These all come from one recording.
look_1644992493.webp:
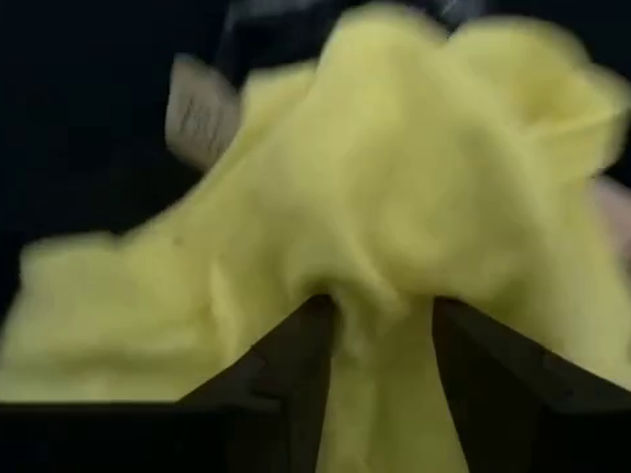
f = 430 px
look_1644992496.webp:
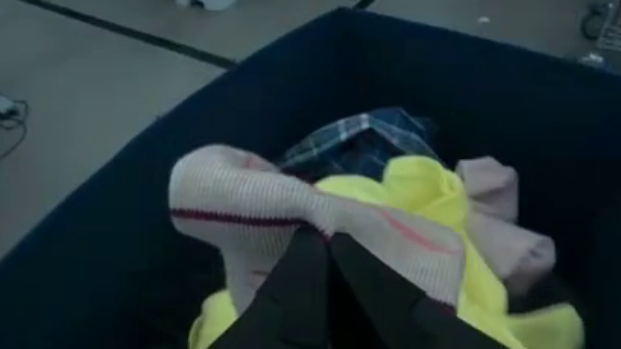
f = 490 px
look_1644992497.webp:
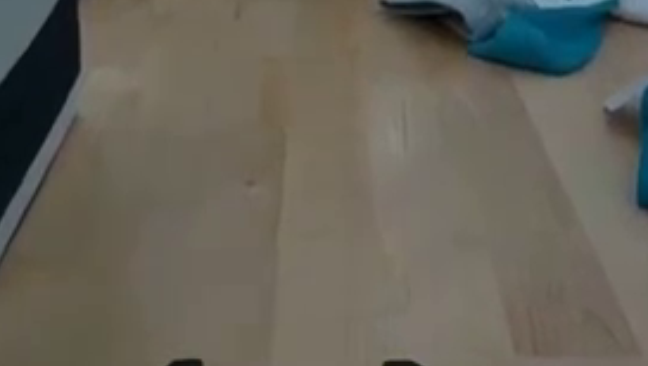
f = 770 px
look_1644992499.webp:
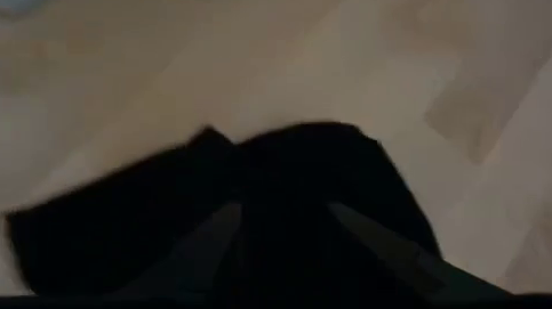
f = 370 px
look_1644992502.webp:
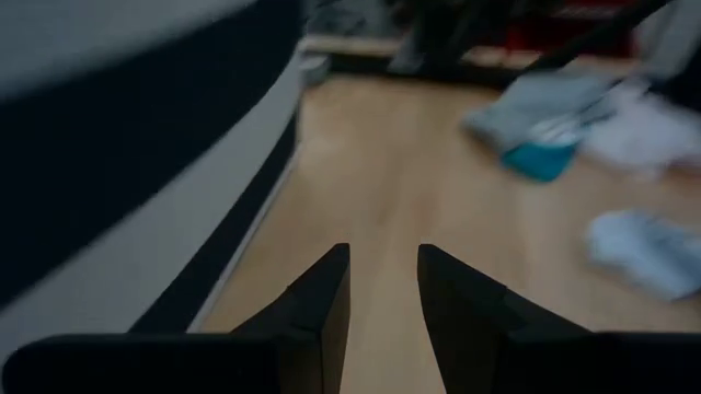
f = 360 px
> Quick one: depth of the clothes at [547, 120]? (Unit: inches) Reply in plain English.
Seen from the camera, the clothes at [547, 120] lies at a depth of 16.4 inches.
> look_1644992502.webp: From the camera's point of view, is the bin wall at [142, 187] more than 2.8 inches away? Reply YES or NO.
YES
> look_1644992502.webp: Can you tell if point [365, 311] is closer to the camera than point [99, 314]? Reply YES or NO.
NO
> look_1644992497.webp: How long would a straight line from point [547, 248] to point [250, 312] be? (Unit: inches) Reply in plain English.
From point [547, 248] to point [250, 312] it is 5.0 inches.
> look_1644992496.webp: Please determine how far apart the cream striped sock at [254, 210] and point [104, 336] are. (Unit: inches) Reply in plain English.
Taking depth into account, the cream striped sock at [254, 210] and point [104, 336] are 9.6 inches apart.
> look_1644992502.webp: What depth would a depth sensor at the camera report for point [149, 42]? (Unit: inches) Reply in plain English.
The estimated depth of point [149, 42] from the camera is 5.5 inches.
